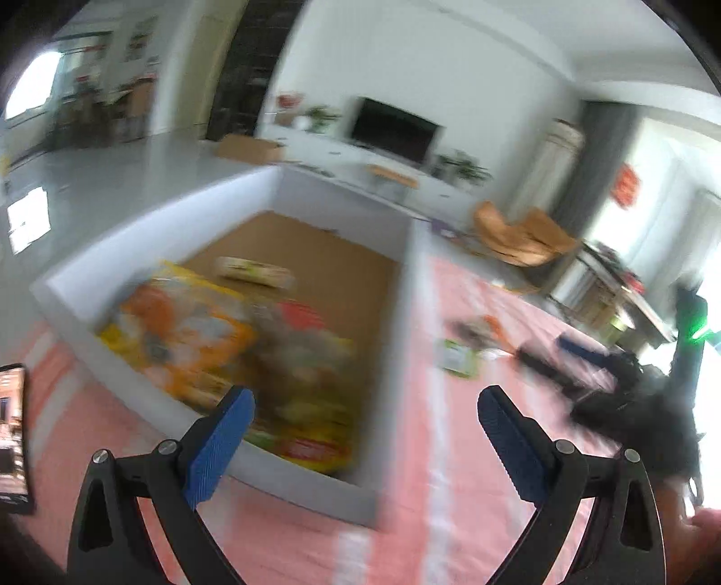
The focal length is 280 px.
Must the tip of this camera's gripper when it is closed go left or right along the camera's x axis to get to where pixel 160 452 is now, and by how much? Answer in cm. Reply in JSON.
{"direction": "left", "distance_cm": 6.1}

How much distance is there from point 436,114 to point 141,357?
3.094m

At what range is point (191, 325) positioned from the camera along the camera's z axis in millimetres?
190

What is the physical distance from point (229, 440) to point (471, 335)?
0.407 metres

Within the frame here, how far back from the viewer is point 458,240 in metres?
2.352

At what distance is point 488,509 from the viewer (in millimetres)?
217

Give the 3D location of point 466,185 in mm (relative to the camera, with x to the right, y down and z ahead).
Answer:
(1105, -1342, 2643)

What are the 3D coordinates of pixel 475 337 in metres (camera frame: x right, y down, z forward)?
(0.180, 0.045, 0.423)

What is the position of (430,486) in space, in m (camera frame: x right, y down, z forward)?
(0.065, 0.173, 0.227)

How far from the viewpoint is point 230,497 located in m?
0.162

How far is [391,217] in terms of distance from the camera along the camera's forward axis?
48.3 cm

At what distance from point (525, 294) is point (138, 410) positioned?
261.6 cm

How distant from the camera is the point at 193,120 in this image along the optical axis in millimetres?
2629

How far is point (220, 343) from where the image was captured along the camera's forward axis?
0.189 metres

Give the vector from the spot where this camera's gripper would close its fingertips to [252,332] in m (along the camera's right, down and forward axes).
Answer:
(-0.087, -0.017, 0.074)

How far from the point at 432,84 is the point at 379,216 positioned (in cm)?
276.6

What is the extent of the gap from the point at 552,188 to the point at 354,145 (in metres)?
2.117

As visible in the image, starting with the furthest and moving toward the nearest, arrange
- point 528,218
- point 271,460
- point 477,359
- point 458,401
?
point 528,218 → point 477,359 → point 458,401 → point 271,460

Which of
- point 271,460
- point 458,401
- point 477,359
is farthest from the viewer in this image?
point 477,359

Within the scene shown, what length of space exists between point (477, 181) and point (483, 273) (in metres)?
1.189

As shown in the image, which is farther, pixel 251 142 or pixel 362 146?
pixel 362 146

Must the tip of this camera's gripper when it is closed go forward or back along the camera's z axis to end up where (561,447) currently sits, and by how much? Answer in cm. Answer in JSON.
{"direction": "back", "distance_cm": 6.9}

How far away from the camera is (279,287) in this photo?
34.4cm

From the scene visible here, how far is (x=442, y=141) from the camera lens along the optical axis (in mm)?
2435

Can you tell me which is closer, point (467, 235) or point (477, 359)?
point (477, 359)

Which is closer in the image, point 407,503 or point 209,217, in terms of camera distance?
point 407,503

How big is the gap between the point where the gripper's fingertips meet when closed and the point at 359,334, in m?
0.204
